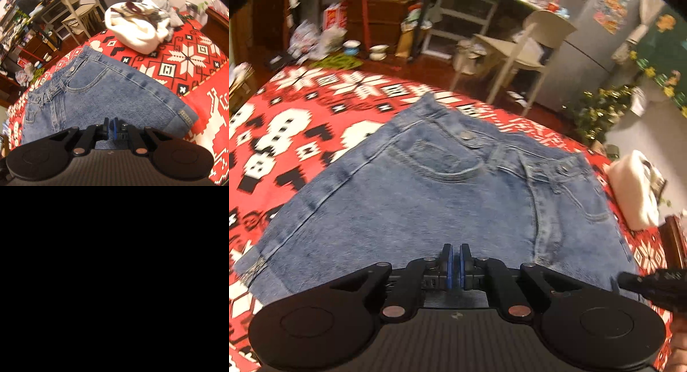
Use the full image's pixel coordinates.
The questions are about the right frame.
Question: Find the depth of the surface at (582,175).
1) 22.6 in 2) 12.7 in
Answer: 2

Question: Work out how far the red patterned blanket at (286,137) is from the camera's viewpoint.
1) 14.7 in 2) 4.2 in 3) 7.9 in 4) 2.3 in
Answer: 3

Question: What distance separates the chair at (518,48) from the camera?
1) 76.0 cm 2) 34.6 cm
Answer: 1

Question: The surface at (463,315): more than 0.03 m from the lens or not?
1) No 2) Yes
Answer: 2

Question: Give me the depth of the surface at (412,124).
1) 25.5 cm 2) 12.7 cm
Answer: 1

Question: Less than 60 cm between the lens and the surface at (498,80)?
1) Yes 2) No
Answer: 2

